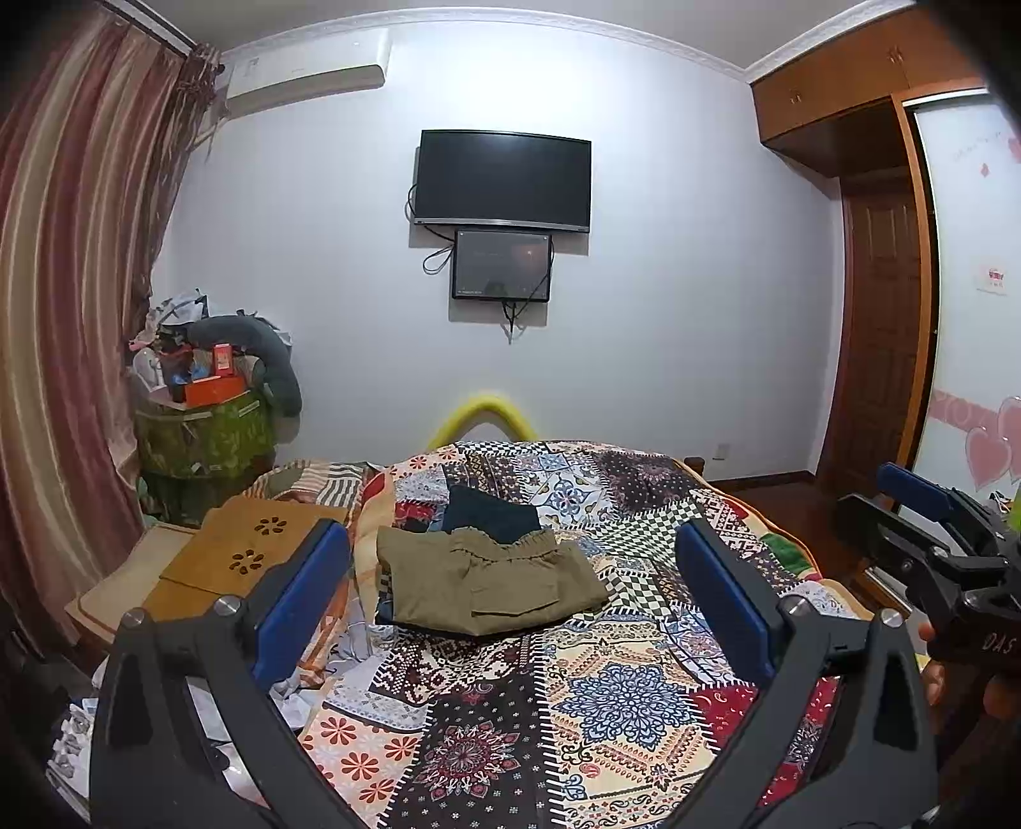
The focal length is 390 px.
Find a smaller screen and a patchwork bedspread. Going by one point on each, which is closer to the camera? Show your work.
Smaller screen: pixel (501, 265), depth ≈ 151.6 cm
Patchwork bedspread: pixel (613, 696), depth ≈ 30.6 cm
Depths: 30.6 < 151.6
Closer to the camera: patchwork bedspread
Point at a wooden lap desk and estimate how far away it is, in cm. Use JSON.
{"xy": [253, 549], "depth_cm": 63.5}
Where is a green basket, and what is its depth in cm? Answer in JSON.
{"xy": [205, 440], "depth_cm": 116.5}
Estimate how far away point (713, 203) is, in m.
1.585
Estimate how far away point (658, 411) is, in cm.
184.4
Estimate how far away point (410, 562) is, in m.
0.532
